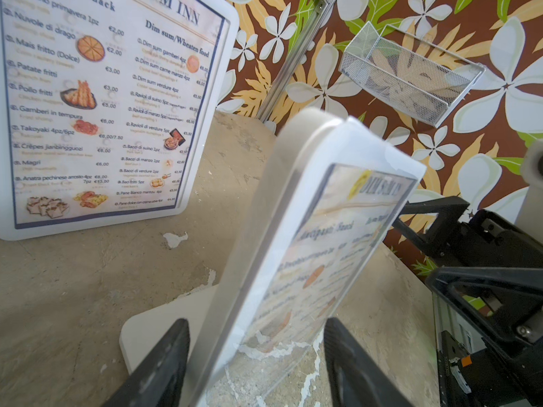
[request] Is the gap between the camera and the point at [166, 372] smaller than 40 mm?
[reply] Nope.
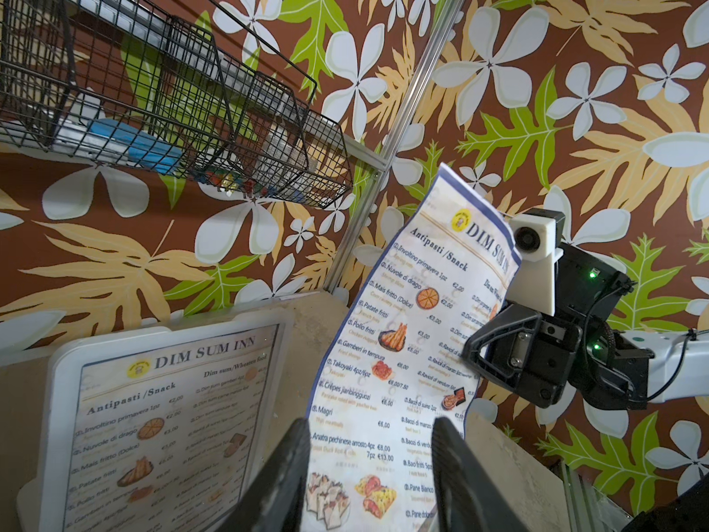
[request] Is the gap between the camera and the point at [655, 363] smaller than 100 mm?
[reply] Nope.
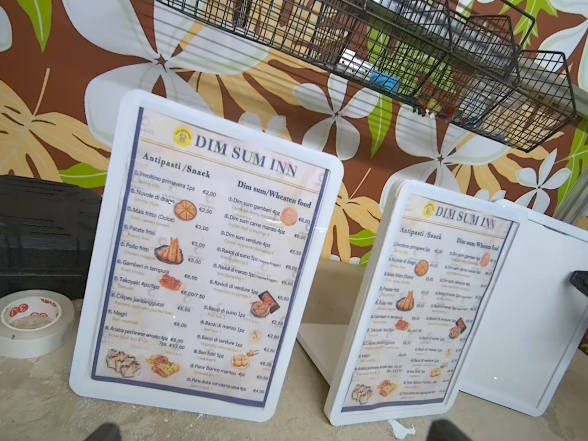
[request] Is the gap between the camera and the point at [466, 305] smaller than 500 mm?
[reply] Yep.
